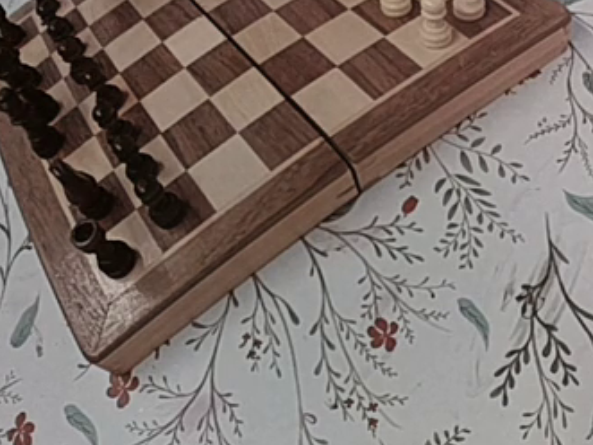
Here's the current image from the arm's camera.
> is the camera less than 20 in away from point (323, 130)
yes
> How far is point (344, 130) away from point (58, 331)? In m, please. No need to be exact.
Estimated: 0.17 m.
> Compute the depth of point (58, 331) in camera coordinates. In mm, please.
Close to 293 mm.
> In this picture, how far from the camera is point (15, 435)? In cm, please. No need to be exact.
I'd estimate 27 cm.
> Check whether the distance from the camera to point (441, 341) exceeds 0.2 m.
yes
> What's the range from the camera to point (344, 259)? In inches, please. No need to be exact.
I'd estimate 11 in.
